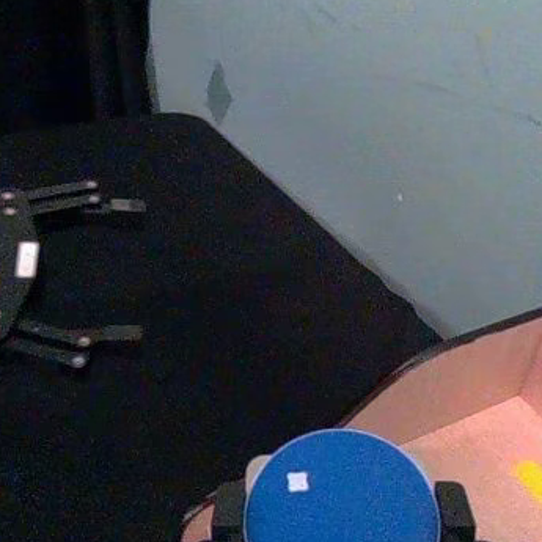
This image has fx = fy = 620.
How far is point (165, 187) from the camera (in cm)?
63.7
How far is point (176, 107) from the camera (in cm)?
85.2
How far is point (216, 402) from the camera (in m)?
0.413
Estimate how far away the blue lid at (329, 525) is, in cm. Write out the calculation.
Real span ~ 4.6 cm
Opposite edges: (245, 525), (439, 525)
Apparent span = 439 - 245 = 194 px
Depth = focal length * real span / apparent span = 620 * 4.6 / 194 = 14.7 cm
